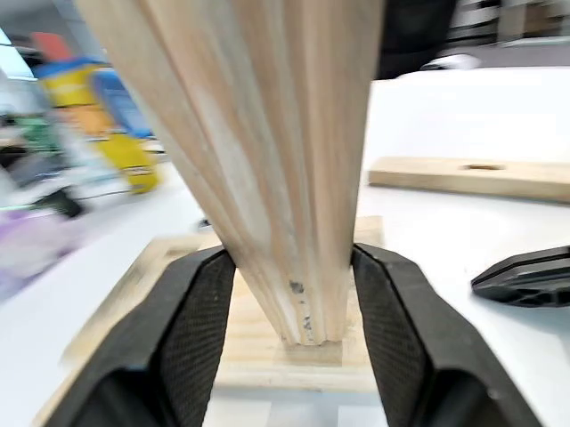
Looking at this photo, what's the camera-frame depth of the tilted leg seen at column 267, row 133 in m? 0.05
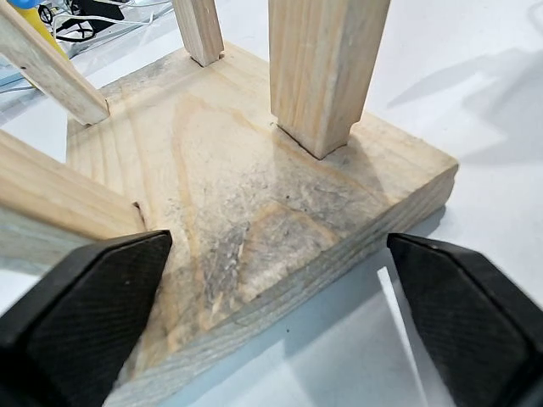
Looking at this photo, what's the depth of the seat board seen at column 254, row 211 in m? 0.10
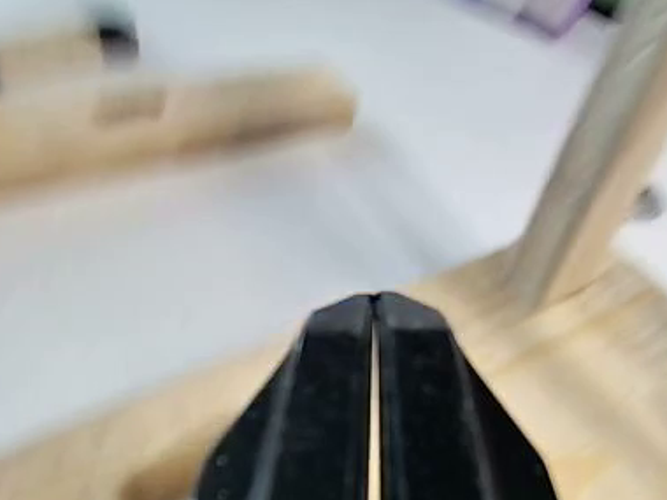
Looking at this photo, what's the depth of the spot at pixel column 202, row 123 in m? 0.25
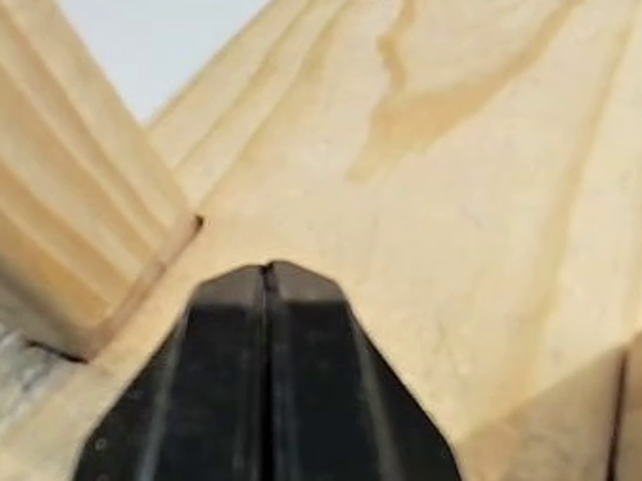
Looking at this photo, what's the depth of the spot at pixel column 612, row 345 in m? 0.10
